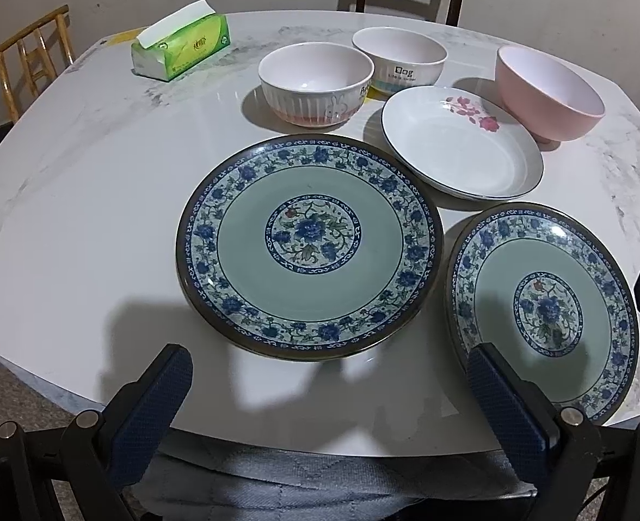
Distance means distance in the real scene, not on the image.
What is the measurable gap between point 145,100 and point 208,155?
0.183 meters

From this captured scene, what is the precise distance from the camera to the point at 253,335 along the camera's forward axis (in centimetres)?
20.4

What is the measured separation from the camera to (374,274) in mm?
237

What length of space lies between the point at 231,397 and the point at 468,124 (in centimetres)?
35.5

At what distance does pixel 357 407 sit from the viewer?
19.7 centimetres

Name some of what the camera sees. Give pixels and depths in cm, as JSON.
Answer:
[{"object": "table", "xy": [60, 228], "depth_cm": 26.9}]

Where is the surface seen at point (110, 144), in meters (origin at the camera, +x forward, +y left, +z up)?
(0.330, 0.255, 0.137)

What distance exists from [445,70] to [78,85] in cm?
63.2

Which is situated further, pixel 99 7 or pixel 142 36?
pixel 99 7

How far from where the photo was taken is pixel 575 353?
20.0 centimetres

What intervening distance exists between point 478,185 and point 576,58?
1397 mm

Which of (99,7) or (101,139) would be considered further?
(99,7)

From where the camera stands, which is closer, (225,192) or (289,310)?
(289,310)

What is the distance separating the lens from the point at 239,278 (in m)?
0.235

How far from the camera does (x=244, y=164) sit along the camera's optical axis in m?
0.277

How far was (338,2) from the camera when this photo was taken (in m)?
0.931

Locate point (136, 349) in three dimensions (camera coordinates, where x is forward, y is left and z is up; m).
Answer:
(0.213, 0.134, -0.066)

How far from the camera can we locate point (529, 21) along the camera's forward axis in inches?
33.73
